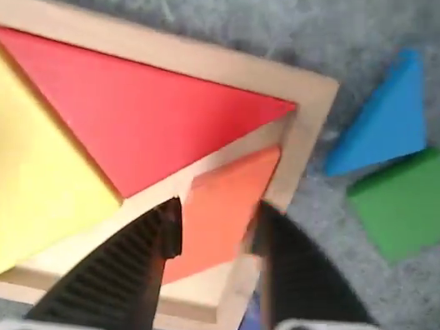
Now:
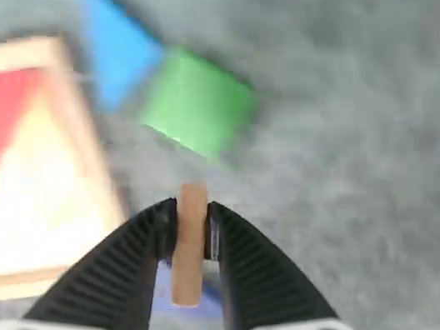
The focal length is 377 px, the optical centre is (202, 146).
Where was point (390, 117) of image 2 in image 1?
out of view
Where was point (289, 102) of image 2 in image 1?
out of view
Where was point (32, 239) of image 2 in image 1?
hidden
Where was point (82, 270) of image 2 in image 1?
on the gripper
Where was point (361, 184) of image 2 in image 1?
out of view
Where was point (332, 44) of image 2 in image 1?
out of view
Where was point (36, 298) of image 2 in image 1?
hidden
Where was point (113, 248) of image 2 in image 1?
on the gripper
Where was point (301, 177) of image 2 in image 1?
out of view
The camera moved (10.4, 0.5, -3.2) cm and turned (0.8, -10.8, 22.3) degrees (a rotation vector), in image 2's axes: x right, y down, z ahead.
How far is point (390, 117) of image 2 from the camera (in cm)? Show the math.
Match in image 1: out of view, so can't triangulate
Depth: about 15.6 cm
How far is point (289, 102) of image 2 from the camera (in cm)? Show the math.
Match in image 1: out of view, so can't triangulate
Depth: about 15.6 cm
